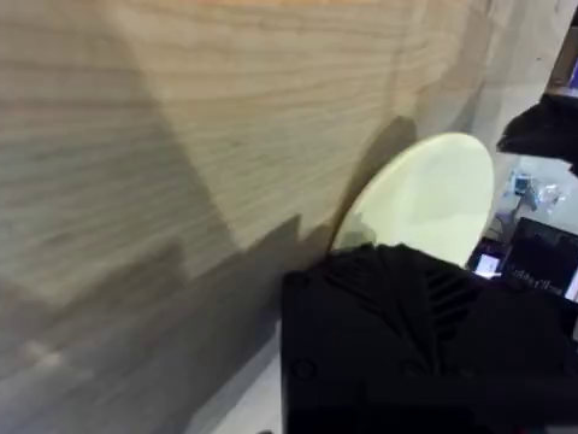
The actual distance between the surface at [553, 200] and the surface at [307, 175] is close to 2.511 m.
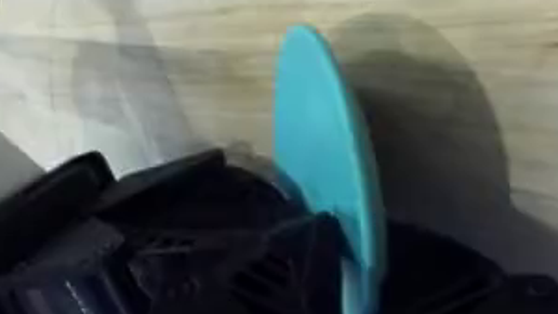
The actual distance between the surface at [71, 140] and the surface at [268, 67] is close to 0.215 m.
